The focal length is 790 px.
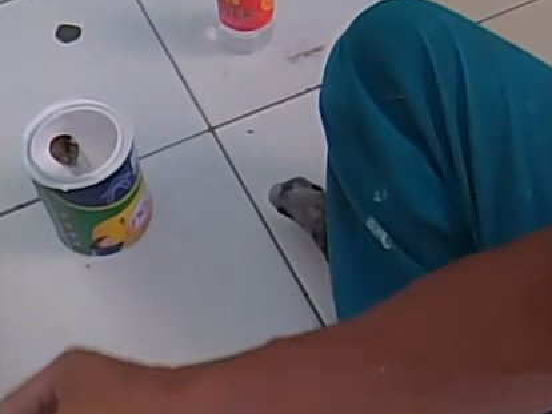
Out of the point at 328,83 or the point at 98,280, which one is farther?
the point at 98,280

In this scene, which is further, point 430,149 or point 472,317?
point 430,149

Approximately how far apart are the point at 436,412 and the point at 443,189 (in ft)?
0.57

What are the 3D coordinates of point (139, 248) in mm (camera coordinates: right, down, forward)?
(-135, 41, 774)

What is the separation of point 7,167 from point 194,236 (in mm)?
222

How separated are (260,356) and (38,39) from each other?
61.3 centimetres

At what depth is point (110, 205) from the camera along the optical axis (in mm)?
704

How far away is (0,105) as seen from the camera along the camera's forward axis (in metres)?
0.87

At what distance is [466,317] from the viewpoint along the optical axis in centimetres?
44.0

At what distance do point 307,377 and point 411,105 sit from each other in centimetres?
23.6

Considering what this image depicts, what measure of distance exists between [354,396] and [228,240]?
14.01 inches

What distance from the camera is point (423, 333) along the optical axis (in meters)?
0.44

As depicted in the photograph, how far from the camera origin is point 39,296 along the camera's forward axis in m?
0.75

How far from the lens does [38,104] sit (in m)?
0.88

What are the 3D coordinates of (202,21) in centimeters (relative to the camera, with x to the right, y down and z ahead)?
(-8.9, -22.4, 93.6)

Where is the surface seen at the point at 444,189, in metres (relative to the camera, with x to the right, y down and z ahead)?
(0.120, -0.013, 0.570)

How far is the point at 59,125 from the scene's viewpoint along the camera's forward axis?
0.71 meters

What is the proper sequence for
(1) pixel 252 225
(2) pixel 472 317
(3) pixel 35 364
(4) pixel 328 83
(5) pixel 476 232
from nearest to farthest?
(2) pixel 472 317
(5) pixel 476 232
(4) pixel 328 83
(3) pixel 35 364
(1) pixel 252 225

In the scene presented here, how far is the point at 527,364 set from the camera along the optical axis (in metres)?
0.44

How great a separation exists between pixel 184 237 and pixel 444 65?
32.0cm

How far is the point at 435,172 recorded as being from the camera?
0.57m

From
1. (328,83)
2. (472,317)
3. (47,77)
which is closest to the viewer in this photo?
(472,317)

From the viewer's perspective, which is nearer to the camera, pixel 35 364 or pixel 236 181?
pixel 35 364
